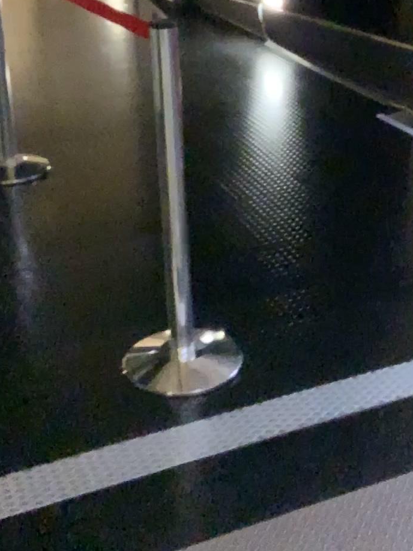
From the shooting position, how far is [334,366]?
2.84 metres

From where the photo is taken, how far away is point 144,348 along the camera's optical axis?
9.66 ft

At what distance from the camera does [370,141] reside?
178 inches

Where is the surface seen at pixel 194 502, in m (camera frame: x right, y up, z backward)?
(-0.03, -0.53, -2.33)

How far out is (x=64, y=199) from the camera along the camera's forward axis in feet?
12.8

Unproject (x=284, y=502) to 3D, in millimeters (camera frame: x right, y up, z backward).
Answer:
(186, -529, -2324)

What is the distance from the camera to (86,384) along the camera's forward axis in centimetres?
279

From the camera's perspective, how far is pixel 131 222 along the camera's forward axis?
3.71 metres

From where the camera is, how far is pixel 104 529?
2257 millimetres

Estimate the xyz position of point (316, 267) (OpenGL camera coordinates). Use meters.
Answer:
(0.39, 0.03, -3.41)

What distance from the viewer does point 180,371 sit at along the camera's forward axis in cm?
282

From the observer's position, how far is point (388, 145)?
14.6ft
